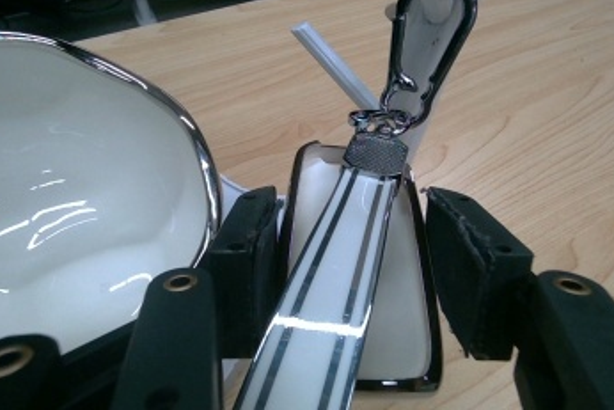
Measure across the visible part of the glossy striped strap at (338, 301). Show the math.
True size ≈ 1.6 cm
Endpoints: (290, 282), (367, 313)
Size in pixels = √((367 - 290)² + (313 - 282)²) = 83 px
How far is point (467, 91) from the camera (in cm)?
30.5
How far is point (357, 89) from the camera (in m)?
0.155
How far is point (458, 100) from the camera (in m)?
0.299
